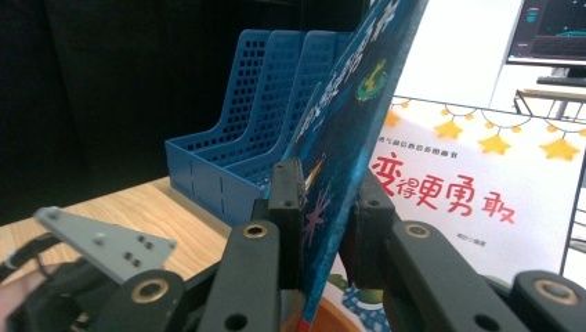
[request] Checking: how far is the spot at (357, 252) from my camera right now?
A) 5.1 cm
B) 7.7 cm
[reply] B
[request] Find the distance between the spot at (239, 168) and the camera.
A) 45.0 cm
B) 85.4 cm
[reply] A
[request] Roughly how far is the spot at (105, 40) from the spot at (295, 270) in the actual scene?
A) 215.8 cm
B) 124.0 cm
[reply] B
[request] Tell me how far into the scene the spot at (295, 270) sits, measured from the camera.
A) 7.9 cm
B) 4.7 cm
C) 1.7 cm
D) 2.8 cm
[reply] A
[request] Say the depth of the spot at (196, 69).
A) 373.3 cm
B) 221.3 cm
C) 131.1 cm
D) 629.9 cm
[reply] C
